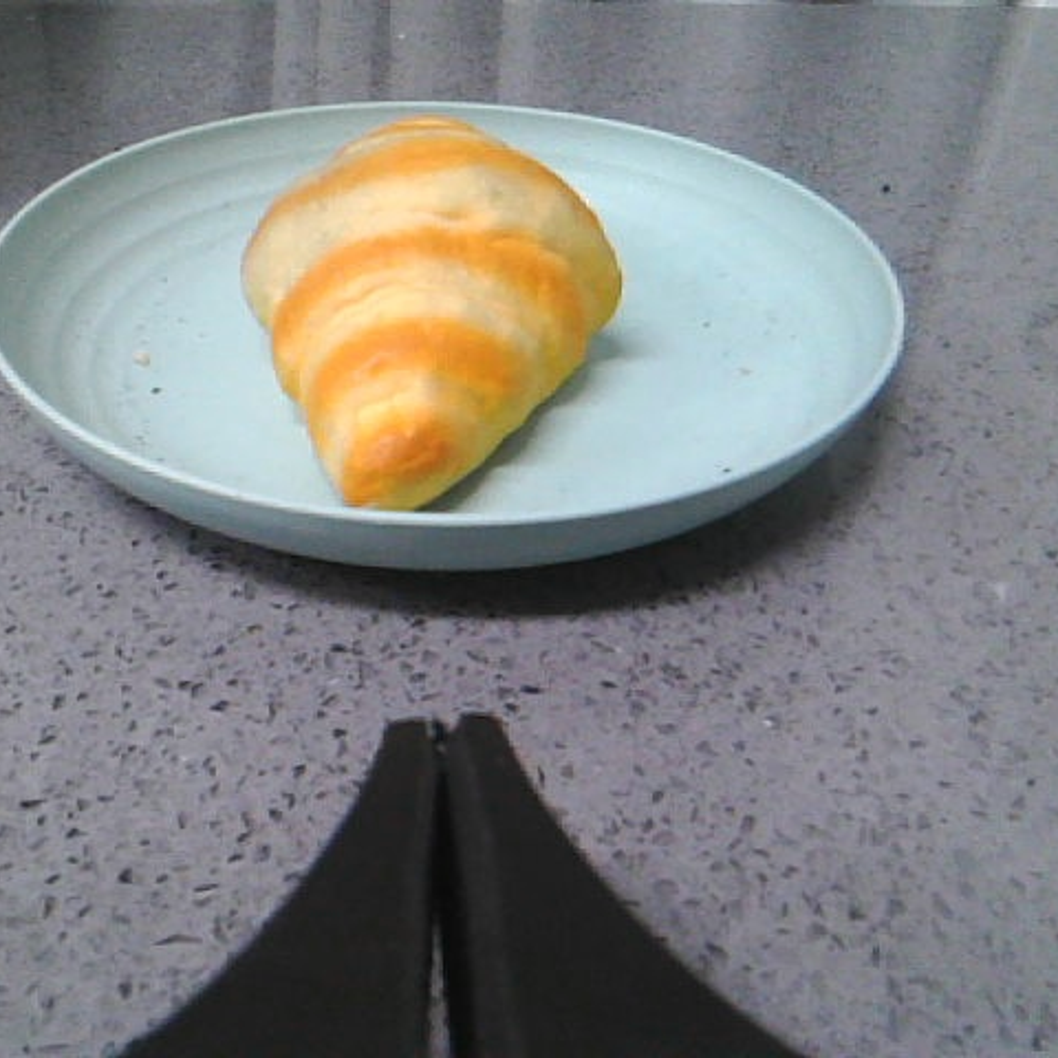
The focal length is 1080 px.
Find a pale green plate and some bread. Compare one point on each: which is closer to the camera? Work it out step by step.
Pale green plate: at (95, 331), depth: about 25.4 cm
Bread: at (428, 307), depth: about 20.7 cm
Depths: 20.7 < 25.4
Closer: bread
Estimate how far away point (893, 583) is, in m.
0.203
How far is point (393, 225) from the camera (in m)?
0.217
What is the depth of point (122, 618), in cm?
18.9
